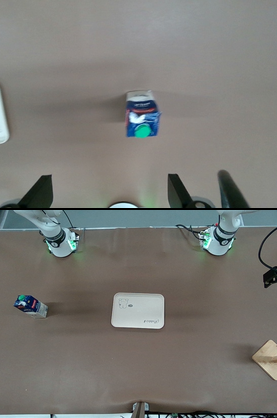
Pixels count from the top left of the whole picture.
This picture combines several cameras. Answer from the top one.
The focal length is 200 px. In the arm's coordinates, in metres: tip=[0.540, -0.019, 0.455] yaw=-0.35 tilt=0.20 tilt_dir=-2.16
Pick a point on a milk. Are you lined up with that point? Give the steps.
Milk: pixel (142, 120)
Going straight down, the gripper lands at: (125, 79)
Gap right in the picture ≈ 0.043 m
Gap up in the picture ≈ -0.056 m
Picture right, in the arm's axes = (cos(yaw), sin(yaw)) = (cos(-0.35), sin(-0.35)) = (0.939, -0.343)
Picture up, in the arm's axes = (-sin(yaw), cos(yaw)) = (0.343, 0.939)
Move = gap right × picture right + gap up × picture up = 0.043 × (0.939, -0.343) + (-0.056) × (0.343, 0.939) = (0.021, -0.067) m
Target = tip + move = (0.540, -0.019) + (0.021, -0.067) = (0.561, -0.086) m
Distance to move = √(0.021² + (-0.067)²) = 0.070 m
Lined up (within 0.02 m)? 0.070 ≥ 0.02, so no
